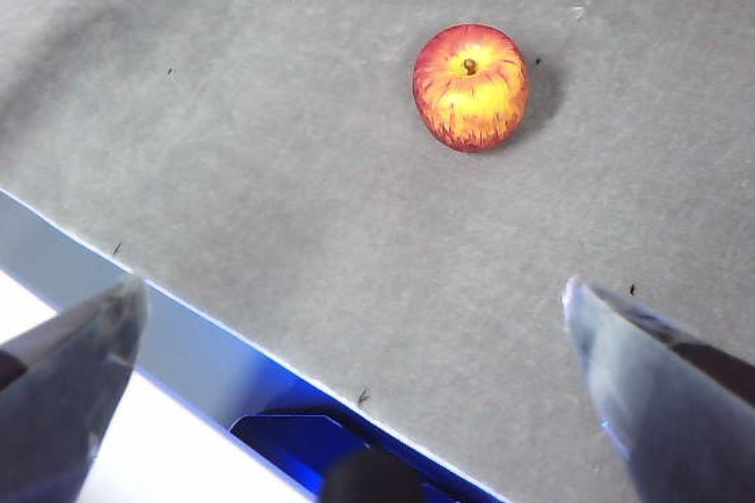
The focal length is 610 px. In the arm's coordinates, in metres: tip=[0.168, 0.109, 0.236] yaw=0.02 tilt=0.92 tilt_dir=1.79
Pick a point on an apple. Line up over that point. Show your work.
Apple: pixel (468, 70)
Spot straight below the gripper: (466, 435)
Error right in the image ≈ 0.023 m
Error up in the image ≈ 0.192 m
Image right, in the arm's axes = (cos(yaw), sin(yaw)) = (cos(0.02), sin(0.02)) = (1.000, 0.020)
Image up, in the arm's axes = (-sin(yaw), cos(yaw)) = (-0.020, 1.000)
Move = error right × image right + error up × image up = 0.023 × (1.000, 0.020) + 0.192 × (-0.020, 1.000) = (0.019, 0.192) m
Goal = tip + move = (0.168, 0.109) + (0.019, 0.192) = (0.187, 0.301) m
Length of the move = √(0.019² + 0.192²) = 0.193 m
Lined up to begin with (within 0.02 m)? 0.193 ≥ 0.02, so no
